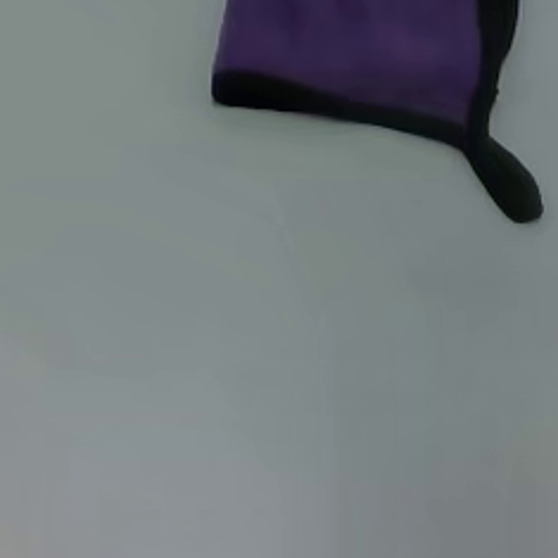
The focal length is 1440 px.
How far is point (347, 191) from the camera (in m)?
0.55
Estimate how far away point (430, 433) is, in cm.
49.3
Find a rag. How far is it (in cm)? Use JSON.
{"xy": [357, 8], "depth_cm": 58.3}
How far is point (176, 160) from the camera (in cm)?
55.5
